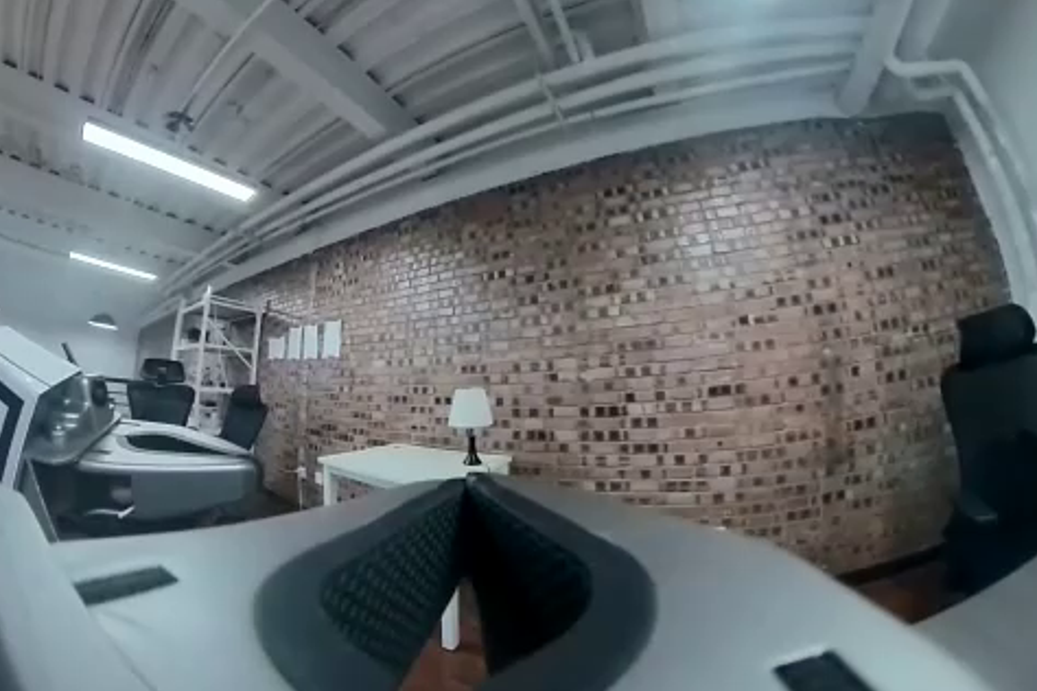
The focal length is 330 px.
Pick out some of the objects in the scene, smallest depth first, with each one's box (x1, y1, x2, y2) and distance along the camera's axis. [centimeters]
1. white table lamp: [448, 387, 494, 468]; 147.2 cm
2. black office chair: [221, 385, 269, 450]; 204.0 cm
3. white metal shelf: [171, 286, 265, 431]; 295.3 cm

